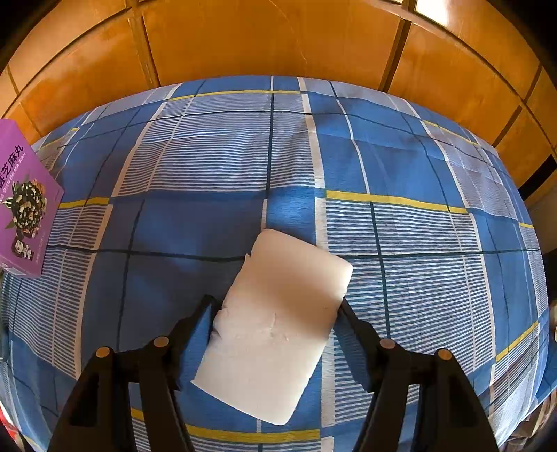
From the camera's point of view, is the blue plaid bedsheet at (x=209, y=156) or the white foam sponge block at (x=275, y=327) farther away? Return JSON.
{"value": "blue plaid bedsheet"}
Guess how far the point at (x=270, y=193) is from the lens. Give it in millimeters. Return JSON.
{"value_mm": 143}
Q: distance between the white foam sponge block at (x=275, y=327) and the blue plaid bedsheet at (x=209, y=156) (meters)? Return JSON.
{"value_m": 0.135}
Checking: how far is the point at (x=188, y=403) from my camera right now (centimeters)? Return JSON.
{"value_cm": 8.7}
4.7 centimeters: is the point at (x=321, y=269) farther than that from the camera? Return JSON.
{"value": true}
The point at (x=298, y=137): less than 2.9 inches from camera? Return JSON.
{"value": false}
